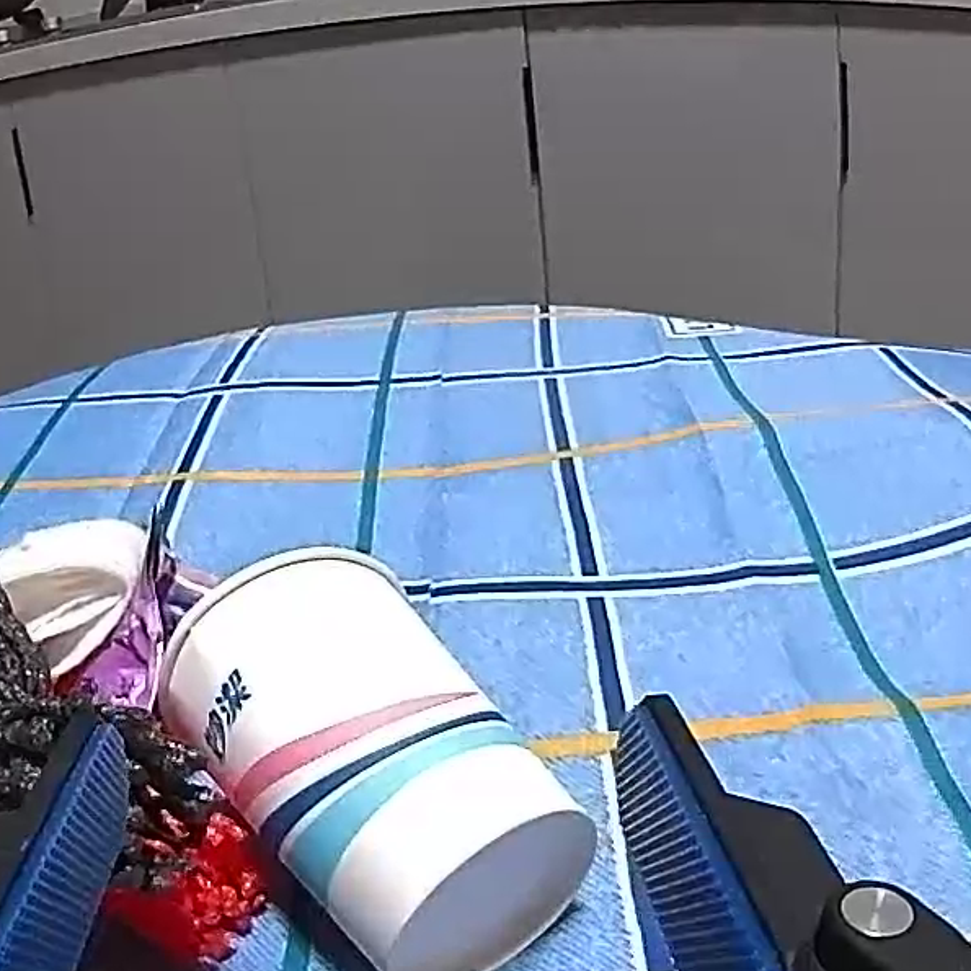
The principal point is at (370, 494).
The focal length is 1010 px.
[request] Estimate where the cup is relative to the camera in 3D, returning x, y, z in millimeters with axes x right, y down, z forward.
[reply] 0, 54, 189
